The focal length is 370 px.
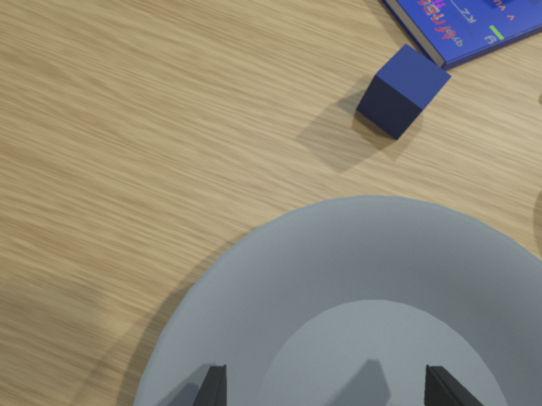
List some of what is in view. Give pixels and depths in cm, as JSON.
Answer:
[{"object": "block", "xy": [401, 90], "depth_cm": 17.2}]

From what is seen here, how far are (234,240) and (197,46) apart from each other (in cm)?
11.2

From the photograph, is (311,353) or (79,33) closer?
(311,353)

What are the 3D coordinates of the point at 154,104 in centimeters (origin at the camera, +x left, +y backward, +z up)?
(5.8, -18.6, 4.9)

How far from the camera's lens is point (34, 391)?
5.35 inches

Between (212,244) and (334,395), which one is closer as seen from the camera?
(334,395)

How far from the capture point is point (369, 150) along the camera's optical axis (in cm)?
19.1

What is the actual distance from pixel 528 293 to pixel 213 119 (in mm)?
160

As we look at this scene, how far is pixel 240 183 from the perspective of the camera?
0.577 feet

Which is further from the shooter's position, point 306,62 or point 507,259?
point 306,62

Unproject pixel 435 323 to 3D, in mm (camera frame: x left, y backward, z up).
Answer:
(-70, -158, -51)

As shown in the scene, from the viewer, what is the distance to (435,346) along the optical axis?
0.508ft

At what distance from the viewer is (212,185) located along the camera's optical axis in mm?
174

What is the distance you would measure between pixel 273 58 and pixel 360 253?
118mm

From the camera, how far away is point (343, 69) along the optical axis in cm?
20.9

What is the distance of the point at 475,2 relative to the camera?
0.229m

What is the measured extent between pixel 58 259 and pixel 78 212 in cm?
2.1

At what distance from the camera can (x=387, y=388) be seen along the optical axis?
0.481ft
